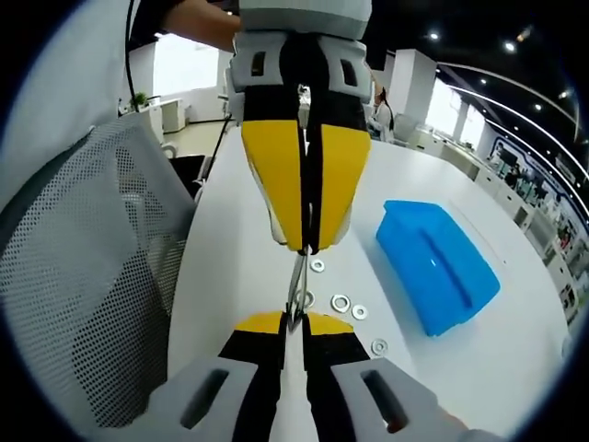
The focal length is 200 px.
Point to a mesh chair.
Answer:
(102, 257)

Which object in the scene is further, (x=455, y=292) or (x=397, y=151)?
(x=397, y=151)

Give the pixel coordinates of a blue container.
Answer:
(436, 262)

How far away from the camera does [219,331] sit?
13.2 centimetres

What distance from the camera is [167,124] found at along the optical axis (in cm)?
288.0

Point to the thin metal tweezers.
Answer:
[297, 282]

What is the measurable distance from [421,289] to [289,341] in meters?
0.14

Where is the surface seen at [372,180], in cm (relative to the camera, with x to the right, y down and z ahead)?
(16.3, -9.6, 38.8)

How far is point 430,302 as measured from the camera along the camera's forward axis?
5.77 inches

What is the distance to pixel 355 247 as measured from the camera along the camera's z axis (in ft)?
0.75

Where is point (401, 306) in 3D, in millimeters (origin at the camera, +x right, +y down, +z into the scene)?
(110, 84, 169)

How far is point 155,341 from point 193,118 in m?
4.64

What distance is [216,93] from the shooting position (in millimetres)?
3184

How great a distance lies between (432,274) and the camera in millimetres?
148

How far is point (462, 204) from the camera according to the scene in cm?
40.6

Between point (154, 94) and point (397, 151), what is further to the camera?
point (154, 94)

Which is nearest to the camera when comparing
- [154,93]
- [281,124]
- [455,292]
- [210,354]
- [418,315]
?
[281,124]

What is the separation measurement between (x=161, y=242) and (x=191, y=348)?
0.13 metres

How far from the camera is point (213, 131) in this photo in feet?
10.09

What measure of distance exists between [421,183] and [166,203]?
1.857ft
